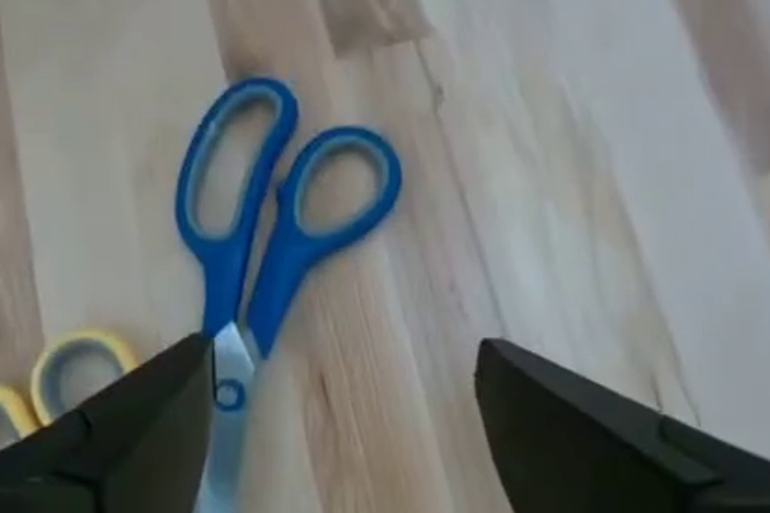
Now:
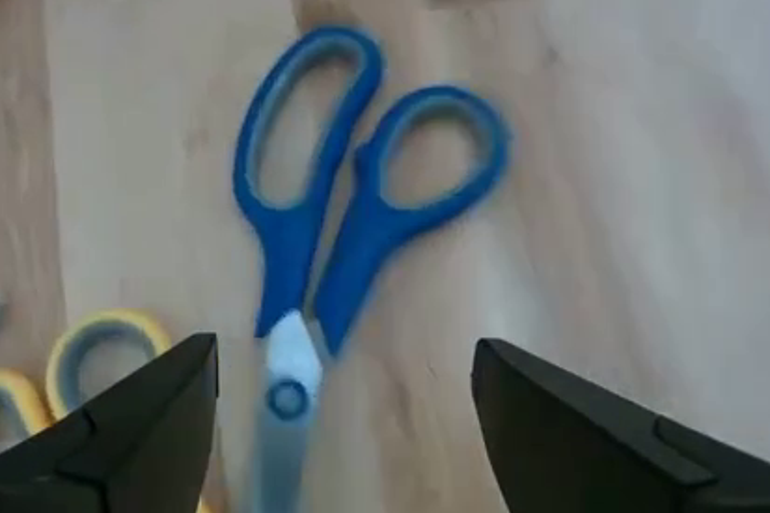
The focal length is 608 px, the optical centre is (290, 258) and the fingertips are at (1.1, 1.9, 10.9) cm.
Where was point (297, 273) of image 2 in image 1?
[232, 292]
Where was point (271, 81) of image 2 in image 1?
[203, 130]
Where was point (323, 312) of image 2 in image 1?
[254, 323]
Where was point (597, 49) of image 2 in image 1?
[476, 86]
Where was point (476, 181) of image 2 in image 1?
[376, 207]
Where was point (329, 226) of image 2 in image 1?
[256, 251]
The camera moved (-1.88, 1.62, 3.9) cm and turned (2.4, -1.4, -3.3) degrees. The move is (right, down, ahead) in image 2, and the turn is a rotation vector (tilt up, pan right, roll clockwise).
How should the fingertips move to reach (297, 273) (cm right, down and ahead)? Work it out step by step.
Match in image 1: (232, 292)
Lens distortion: small
Corrected for the turn = (232, 292) rotated by (-2.4, 1.4, 3.3) degrees = (244, 315)
Disparity in x = 244 − 297 = -53 px
Pixels from centre = 244 − 290 = -46 px
Depth = (focal length × move right − pixels from centre × move ahead) / disparity = (608 × (-1.88) − (-46) × 3.9) / (-53) = (-1143.04 − (-179.4)) / (-53) = -963.64 / (-53) = 18.2 cm
Right of the camera = (x − centre x) × depth / focal length = (297 − 290) × 18.2 / 608 = 0.2 cm
Down from the camera = (y − centre y) × depth / focal length = (273 − 258) × 18.2 / 608 = 0.4 cm
Offset = (right, down, depth) − fingertips = (0.2, 0.4, 18.2) − (1.1, 1.9, 10.9) = (-0.9, -1.5, 7.3) cm
Is that point where the fingertips would close? no
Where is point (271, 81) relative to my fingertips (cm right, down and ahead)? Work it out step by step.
Match in image 1: (203, 130)
Lens distortion: small
Corrected for the turn = (203, 130) rotated by (-2.4, 1.4, 3.3) degrees = (225, 152)
Disparity in y = 152 − 81 = 71 px
Pixels from centre = 152 − 258 = -106 px
Depth = (focal length × move down − pixels from centre × move ahead) / disparity = (608 × 1.62 − (-106) × 3.9) / 71 = (984.96 − (-413.4)) / 71 = 1398.36 / 71 = 19.7 cm
Right of the camera = (x − centre x) × depth / focal length = (271 − 290) × 19.7 / 608 = -0.6 cm
Down from the camera = (y − centre y) × depth / focal length = (81 − 258) × 19.7 / 608 = -5.7 cm
Offset = (right, down, depth) − fingertips = (-0.6, -5.7, 19.7) − (1.1, 1.9, 10.9) = (-1.7, -7.6, 8.8) cm
Is that point where the fingertips would close? no
